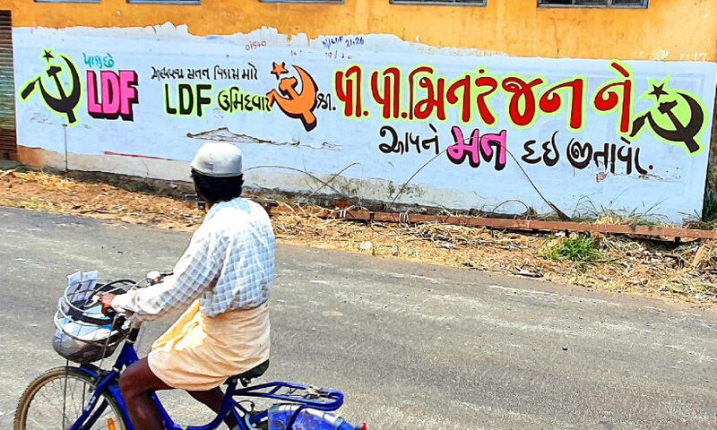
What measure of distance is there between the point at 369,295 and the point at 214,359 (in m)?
3.82

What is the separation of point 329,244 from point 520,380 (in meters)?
4.30

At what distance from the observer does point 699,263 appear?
8.14 metres

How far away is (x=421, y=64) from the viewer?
9852 mm

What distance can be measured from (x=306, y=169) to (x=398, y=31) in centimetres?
243

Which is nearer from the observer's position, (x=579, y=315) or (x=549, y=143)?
(x=579, y=315)

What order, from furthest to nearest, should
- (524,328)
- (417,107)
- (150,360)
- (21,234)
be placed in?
(417,107)
(21,234)
(524,328)
(150,360)

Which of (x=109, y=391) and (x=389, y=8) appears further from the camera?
(x=389, y=8)

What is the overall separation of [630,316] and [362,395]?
3.24m

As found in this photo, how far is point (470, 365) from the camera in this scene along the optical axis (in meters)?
5.06

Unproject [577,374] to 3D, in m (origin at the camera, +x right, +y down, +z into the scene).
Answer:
(1.57, 1.15, 5.00)

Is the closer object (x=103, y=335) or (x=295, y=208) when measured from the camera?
(x=103, y=335)

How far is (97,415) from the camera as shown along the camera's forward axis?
3.22m

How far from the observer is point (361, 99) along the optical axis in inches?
400

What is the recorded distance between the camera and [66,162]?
1192cm

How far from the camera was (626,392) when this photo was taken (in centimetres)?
475

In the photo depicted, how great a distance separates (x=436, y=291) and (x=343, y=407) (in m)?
2.77

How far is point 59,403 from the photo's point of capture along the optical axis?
134 inches

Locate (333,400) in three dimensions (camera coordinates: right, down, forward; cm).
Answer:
(-10, 78, 294)

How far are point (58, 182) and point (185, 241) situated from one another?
13.6ft

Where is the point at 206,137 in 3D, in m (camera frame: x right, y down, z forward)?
(-2.41, -1.23, 11.09)

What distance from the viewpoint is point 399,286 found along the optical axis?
7.02 m

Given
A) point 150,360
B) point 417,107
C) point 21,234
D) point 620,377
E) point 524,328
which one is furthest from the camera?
point 417,107
